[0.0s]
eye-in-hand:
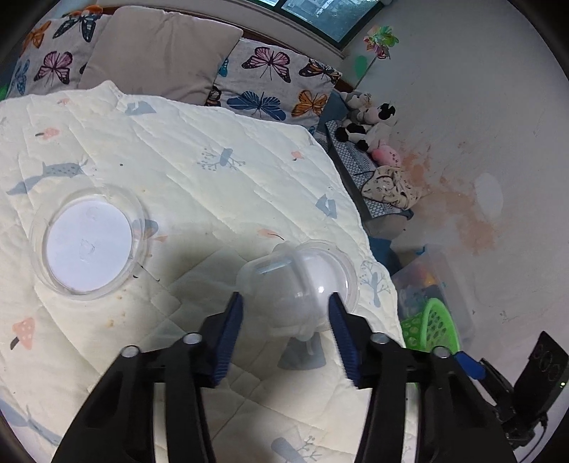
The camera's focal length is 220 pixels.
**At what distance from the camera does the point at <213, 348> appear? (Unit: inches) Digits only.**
3

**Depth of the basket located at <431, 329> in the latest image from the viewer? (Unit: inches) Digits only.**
15

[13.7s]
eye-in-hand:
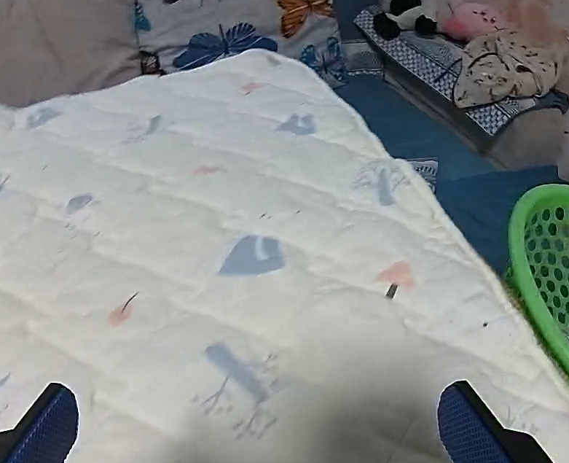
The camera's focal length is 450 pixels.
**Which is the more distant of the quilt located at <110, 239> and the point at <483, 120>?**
point at <483, 120>

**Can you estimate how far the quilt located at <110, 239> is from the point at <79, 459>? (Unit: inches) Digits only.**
7

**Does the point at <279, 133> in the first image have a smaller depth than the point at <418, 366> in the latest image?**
No

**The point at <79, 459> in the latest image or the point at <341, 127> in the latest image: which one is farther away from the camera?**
point at <341, 127> in the latest image

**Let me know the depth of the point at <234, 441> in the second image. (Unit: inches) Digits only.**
8

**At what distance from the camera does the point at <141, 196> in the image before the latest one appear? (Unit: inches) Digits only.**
6

